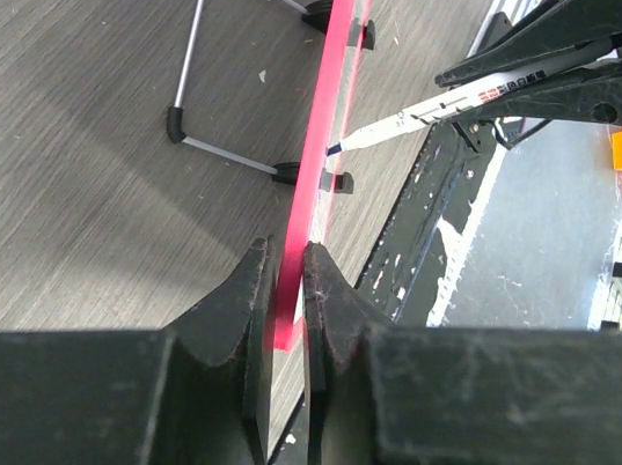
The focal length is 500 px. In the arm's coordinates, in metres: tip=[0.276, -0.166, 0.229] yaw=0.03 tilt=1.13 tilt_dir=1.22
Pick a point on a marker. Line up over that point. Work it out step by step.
Marker: at (469, 95)
Going straight down, the gripper lands at: (84, 251)
Error right in the image ~ 0.091 m
Error up in the image ~ 0.064 m
Image right, in the arm's axes = (cos(yaw), sin(yaw)) = (cos(0.03), sin(0.03)) = (1.000, 0.030)
Image up, in the arm's axes = (-sin(yaw), cos(yaw)) = (-0.030, 1.000)
Move = error right * image right + error up * image up = 0.091 * (1.000, 0.030) + 0.064 * (-0.030, 1.000) = (0.089, 0.067) m
Target = tip + move = (0.276, -0.166) + (0.089, 0.067) = (0.365, -0.099) m
Length of the move = sqrt(0.089**2 + 0.067**2) = 0.111 m
Lined up already (within 0.02 m)? 0.111 >= 0.02, so no
